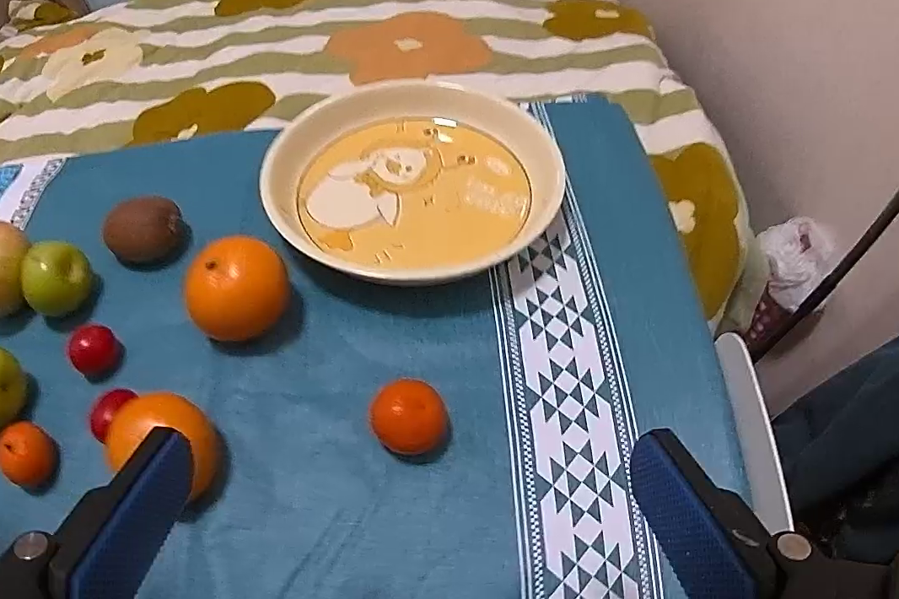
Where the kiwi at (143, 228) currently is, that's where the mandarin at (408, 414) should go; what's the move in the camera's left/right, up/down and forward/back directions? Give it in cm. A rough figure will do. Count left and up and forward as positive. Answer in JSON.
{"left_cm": 18, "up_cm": 10, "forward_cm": 8}

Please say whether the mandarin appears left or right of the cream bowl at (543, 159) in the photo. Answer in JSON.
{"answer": "left"}

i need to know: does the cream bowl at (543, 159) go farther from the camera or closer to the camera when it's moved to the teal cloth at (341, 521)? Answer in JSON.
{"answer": "closer"}

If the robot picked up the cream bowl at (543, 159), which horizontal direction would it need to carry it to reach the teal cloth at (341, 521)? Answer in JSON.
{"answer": "left"}

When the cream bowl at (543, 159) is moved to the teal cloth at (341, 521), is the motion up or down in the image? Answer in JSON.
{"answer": "down"}

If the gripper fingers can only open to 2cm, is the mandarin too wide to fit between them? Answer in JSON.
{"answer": true}

